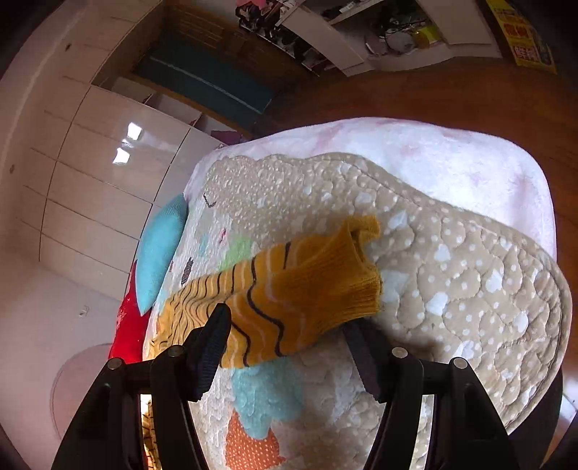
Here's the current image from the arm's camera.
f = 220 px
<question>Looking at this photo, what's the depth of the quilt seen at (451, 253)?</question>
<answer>90 mm</answer>
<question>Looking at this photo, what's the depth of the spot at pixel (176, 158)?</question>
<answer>1872 mm</answer>
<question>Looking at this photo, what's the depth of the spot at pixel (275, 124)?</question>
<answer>2074 mm</answer>
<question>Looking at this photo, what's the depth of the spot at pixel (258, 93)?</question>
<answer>2689 mm</answer>
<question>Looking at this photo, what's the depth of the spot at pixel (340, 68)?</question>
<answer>1178 mm</answer>
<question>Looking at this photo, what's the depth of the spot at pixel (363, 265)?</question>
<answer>104 mm</answer>
